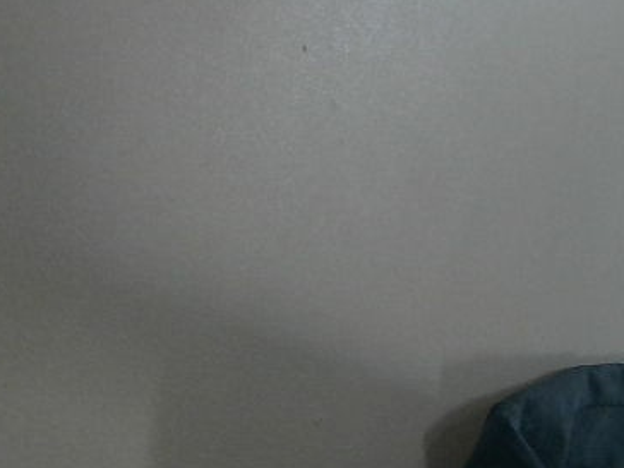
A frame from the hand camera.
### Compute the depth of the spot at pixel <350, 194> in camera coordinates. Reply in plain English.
It's about 23.7 cm away.

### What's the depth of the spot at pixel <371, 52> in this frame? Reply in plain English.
It's 24.5 cm away.

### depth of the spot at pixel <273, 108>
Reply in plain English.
About 22.4 cm.

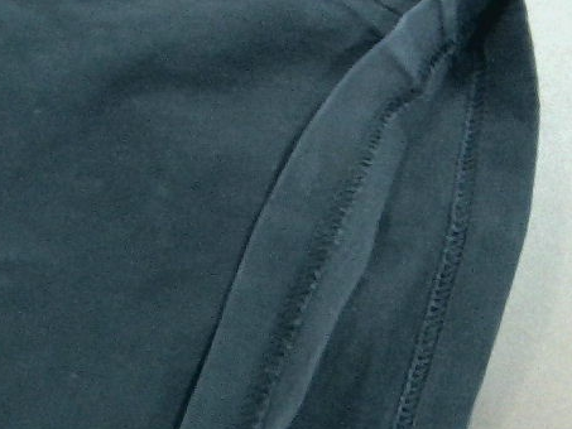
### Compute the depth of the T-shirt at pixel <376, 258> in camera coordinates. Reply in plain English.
It's about 16.9 cm away.

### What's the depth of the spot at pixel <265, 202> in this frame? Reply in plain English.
It's 17.0 cm away.

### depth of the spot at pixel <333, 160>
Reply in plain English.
About 17.2 cm.

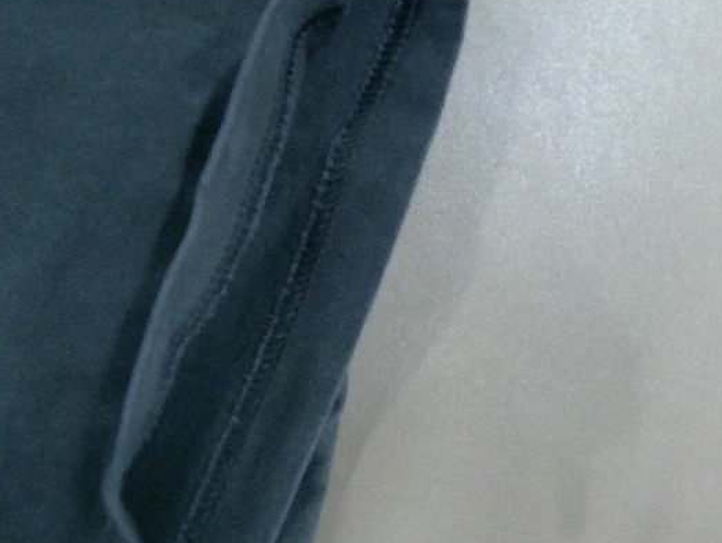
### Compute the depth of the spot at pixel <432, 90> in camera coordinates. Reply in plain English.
It's about 15.2 cm away.

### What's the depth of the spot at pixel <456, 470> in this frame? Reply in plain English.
It's 16.9 cm away.

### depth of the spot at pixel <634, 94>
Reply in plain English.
About 17.9 cm.

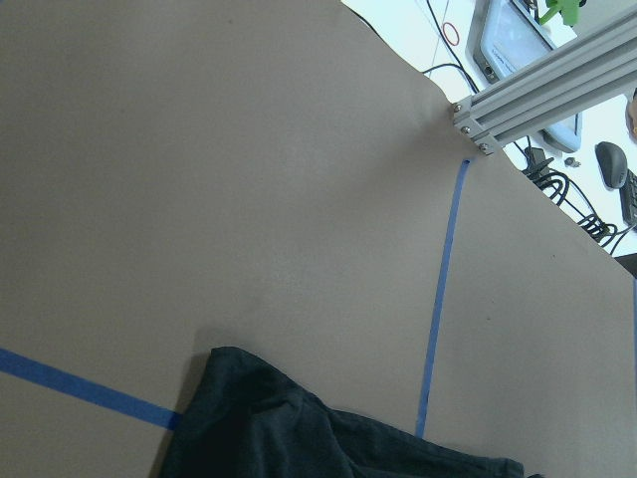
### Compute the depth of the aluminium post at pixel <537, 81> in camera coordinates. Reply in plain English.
It's about 43.3 cm away.

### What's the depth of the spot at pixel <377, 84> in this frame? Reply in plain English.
It's 45.8 cm away.

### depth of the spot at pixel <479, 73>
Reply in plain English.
About 79.1 cm.

